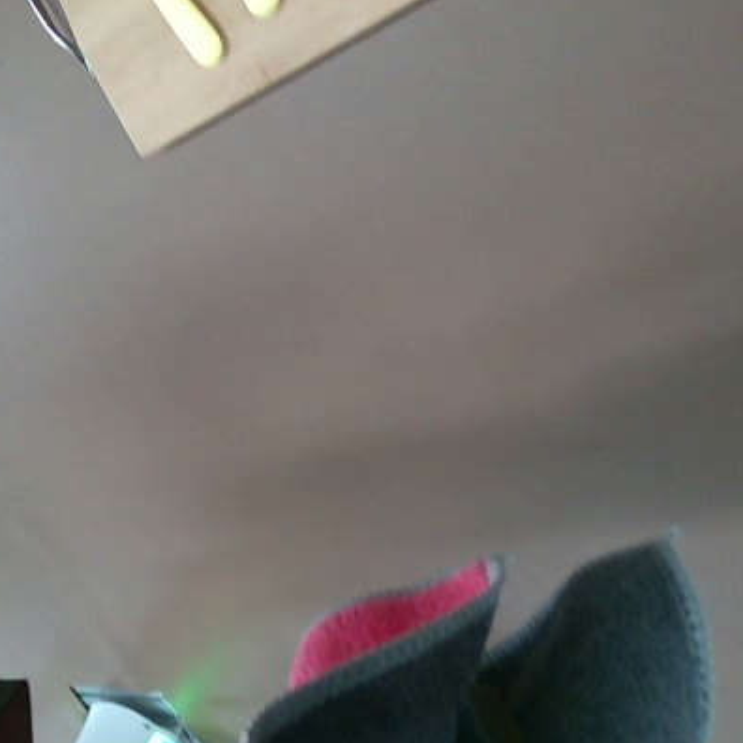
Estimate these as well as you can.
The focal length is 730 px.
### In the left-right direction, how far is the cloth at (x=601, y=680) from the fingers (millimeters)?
Right by 89mm

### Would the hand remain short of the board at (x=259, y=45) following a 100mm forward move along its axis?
Yes

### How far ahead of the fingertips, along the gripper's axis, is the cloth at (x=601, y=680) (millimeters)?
Roughly 21mm

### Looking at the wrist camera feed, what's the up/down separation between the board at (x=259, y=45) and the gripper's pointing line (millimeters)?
Up by 257mm

